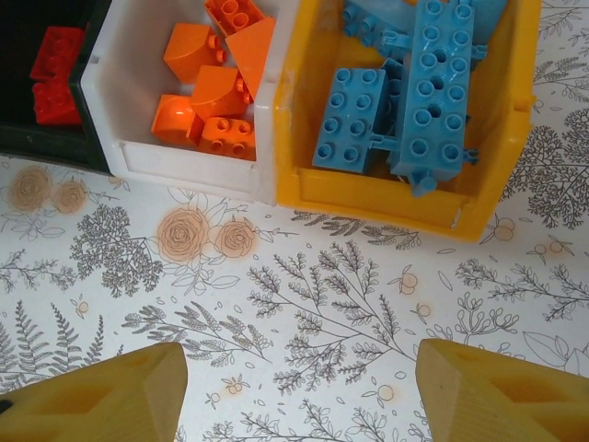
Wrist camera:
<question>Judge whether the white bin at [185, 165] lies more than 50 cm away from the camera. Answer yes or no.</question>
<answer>No.</answer>
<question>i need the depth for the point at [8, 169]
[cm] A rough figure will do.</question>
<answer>Estimated at 30 cm.</answer>
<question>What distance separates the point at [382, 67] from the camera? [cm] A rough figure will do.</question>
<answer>Close to 24 cm.</answer>
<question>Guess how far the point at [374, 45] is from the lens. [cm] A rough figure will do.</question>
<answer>Its depth is about 26 cm.</answer>
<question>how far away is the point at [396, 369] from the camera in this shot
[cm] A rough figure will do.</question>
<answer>It's 22 cm away.</answer>
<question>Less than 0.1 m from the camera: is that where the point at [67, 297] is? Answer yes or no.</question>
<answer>No.</answer>
